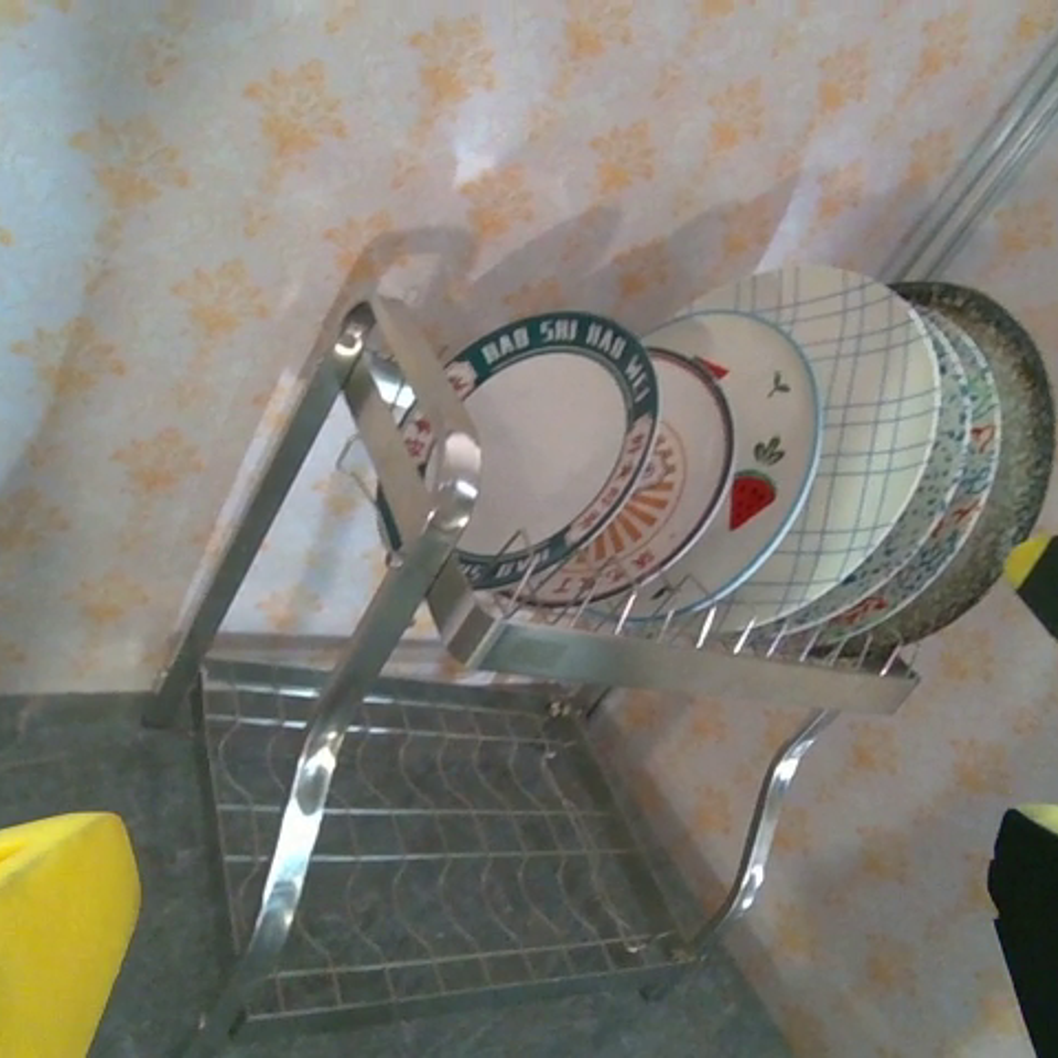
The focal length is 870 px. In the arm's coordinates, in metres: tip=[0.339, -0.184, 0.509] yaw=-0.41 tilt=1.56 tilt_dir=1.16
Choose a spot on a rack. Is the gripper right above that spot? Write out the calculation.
Rack: pixel (521, 664)
Where the gripper would land: below the image
Error right in the image ≈ 0.063 m
Error up in the image ≈ 0.254 m
Image right, in the arm's axes = (cos(yaw), sin(yaw)) = (cos(-0.41), sin(-0.41)) = (0.917, -0.399)
Image up, in the arm's axes = (-sin(yaw), cos(yaw)) = (0.399, 0.917)
Move = error right × image right + error up × image up = 0.063 × (0.917, -0.399) + 0.254 × (0.399, 0.917) = (0.159, 0.208) m
Goal = tip + move = (0.339, -0.184) + (0.159, 0.208) = (0.498, 0.024) m
Length of the move = √(0.159² + 0.208²) = 0.262 m
Lined up (within 0.02 m)? 0.262 ≥ 0.02, so no
